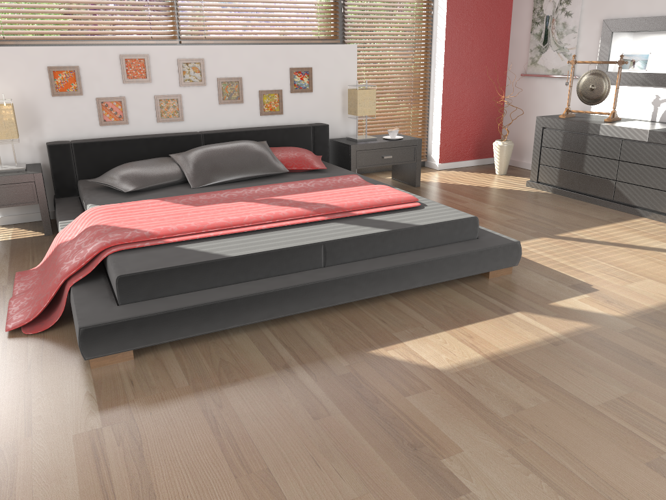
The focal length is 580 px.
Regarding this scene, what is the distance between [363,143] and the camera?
477 centimetres

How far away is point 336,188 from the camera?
11.8 feet

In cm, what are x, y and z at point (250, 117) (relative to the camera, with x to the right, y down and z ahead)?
(-67, -108, 471)

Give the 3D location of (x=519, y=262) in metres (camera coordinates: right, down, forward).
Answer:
(1.06, 0.07, 3.29)

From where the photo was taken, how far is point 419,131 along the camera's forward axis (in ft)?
19.3

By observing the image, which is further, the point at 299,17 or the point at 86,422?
the point at 299,17

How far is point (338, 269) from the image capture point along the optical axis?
2.68 metres

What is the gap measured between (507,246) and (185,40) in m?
3.11

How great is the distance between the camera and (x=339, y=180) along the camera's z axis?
3.79m

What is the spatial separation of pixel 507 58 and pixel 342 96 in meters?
1.96

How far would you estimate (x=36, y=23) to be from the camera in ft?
13.4

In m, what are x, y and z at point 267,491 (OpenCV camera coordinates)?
(-0.18, 0.67, 1.60)

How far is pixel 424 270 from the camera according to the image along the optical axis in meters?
2.80

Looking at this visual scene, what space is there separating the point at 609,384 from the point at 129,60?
3.74 meters

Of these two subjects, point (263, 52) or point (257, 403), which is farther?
point (263, 52)

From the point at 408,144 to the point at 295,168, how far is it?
4.07 feet

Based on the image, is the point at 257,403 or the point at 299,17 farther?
the point at 299,17

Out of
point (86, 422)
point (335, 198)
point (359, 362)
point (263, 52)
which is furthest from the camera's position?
point (263, 52)

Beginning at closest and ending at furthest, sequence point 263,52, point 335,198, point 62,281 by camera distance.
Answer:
point 62,281
point 335,198
point 263,52

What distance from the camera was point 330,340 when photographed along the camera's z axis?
2423 millimetres

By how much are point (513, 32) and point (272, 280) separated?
441 cm

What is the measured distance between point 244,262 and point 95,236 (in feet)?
2.48

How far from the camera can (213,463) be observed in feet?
5.60
